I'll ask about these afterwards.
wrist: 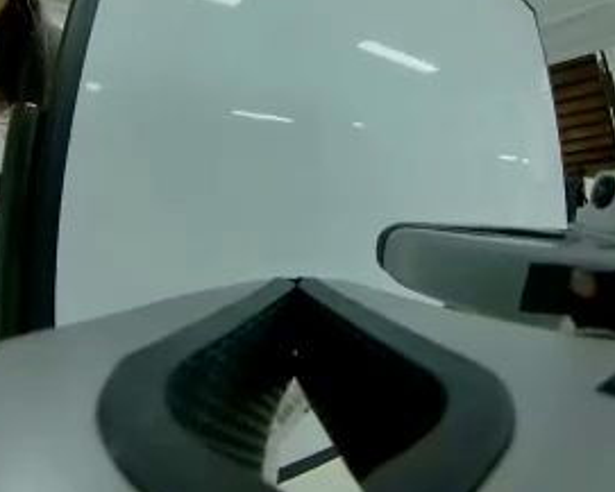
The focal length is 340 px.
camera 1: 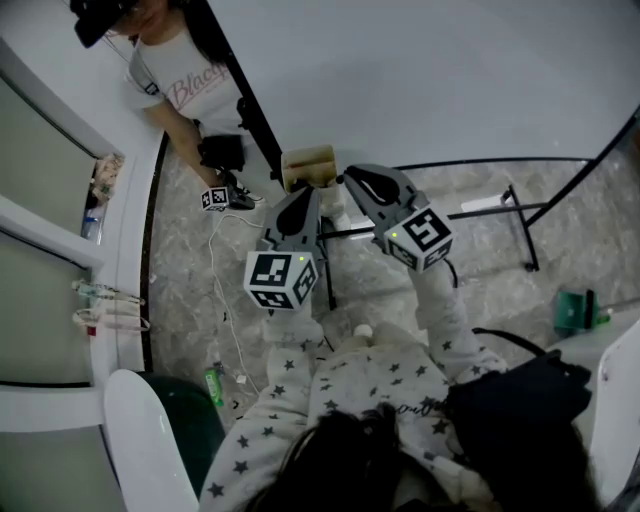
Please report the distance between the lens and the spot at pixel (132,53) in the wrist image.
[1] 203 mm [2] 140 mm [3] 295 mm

[1] 203 mm

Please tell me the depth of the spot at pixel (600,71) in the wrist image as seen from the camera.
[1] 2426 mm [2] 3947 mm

[1] 2426 mm

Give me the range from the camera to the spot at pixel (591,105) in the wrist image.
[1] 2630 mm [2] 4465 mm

[1] 2630 mm

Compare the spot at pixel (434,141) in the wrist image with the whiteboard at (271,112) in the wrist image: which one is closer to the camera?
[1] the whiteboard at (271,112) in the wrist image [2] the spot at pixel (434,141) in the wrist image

[1] the whiteboard at (271,112) in the wrist image

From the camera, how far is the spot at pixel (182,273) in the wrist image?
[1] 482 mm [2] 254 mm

[2] 254 mm

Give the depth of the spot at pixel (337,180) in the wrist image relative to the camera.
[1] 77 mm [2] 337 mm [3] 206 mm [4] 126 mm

[2] 337 mm

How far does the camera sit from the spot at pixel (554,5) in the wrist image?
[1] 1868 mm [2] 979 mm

[1] 1868 mm

